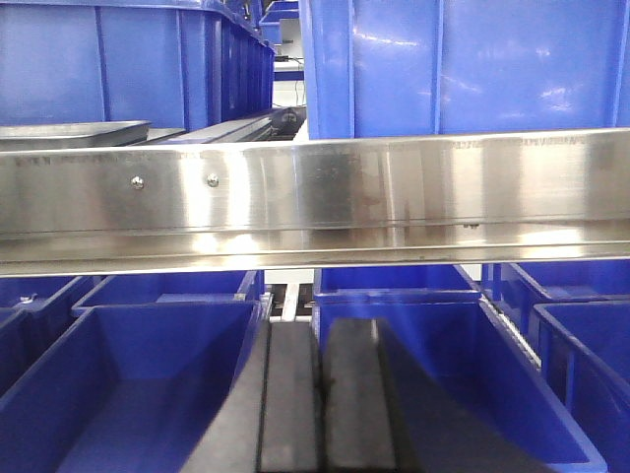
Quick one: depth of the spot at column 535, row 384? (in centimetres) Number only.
73.2
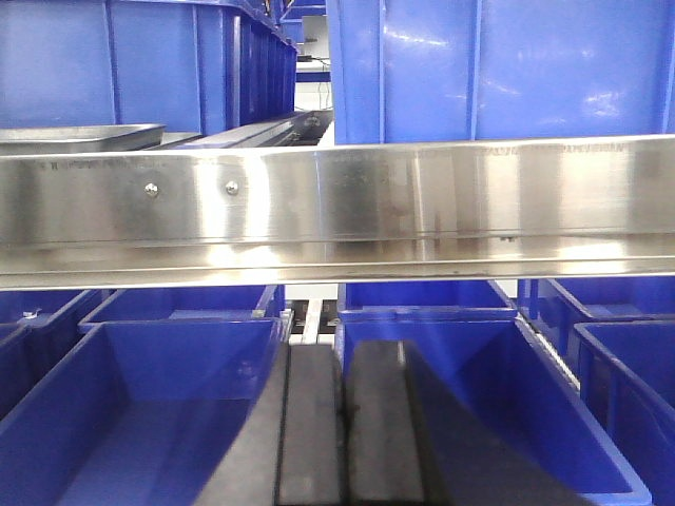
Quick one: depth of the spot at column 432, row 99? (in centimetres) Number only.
37.1
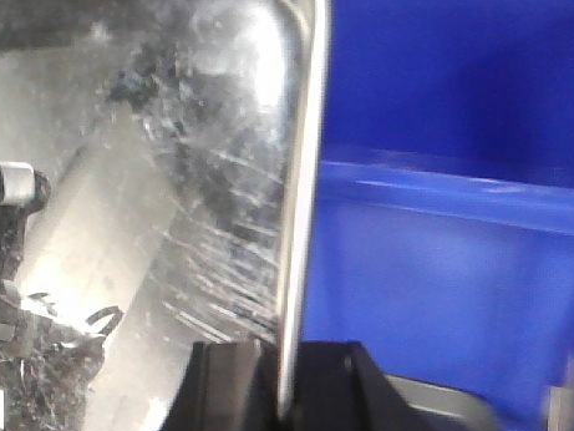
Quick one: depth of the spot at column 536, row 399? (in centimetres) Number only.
39.4
